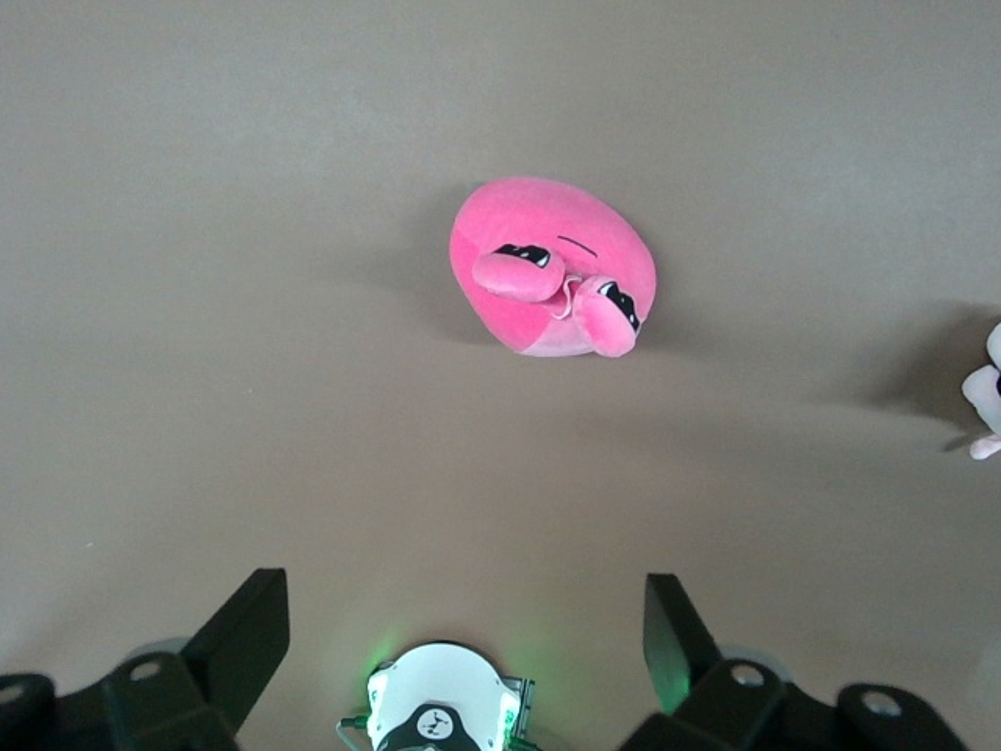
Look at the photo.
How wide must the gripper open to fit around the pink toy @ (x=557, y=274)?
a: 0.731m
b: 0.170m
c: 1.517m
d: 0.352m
b: 0.170m
